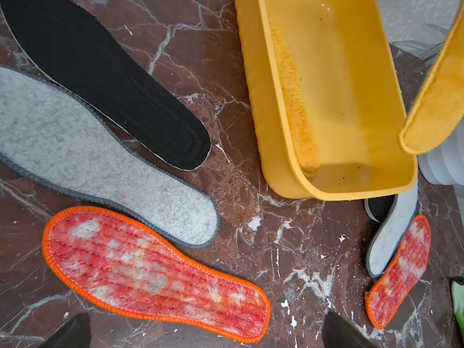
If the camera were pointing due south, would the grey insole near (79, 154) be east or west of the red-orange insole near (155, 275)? east
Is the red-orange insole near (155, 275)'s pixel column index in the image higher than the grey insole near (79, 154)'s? yes
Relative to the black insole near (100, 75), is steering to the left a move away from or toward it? toward
